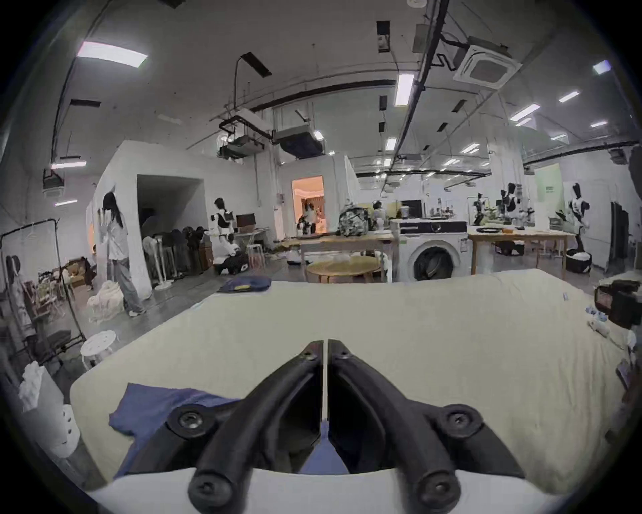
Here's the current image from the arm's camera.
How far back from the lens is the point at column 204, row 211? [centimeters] 424.1
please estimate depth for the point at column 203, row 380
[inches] 13.7
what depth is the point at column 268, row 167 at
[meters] 5.714
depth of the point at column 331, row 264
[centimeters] 195.3
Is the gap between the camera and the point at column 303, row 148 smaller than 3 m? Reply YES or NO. NO.
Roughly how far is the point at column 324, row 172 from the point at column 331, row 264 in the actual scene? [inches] 199.7
